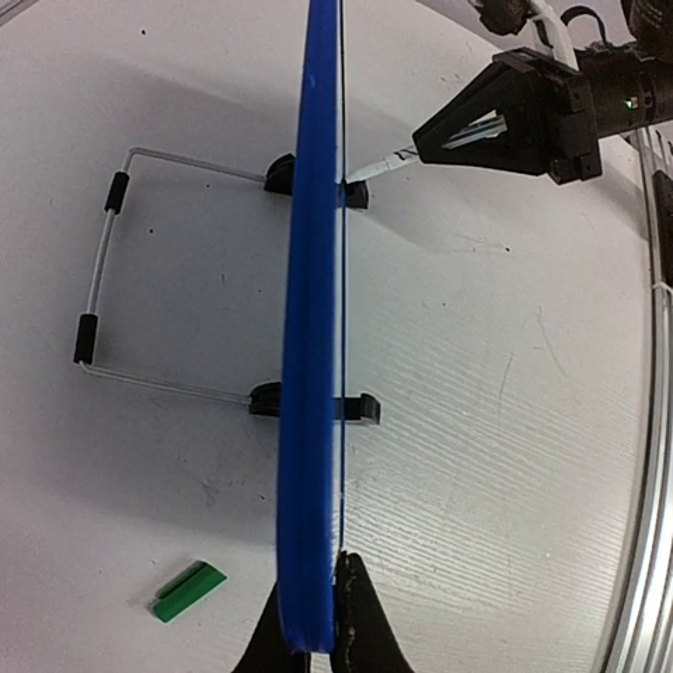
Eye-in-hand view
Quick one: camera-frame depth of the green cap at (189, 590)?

Estimated at 8.4 inches.

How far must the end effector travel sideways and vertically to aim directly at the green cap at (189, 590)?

2.8 inches to the left and 5.0 inches down, roughly.

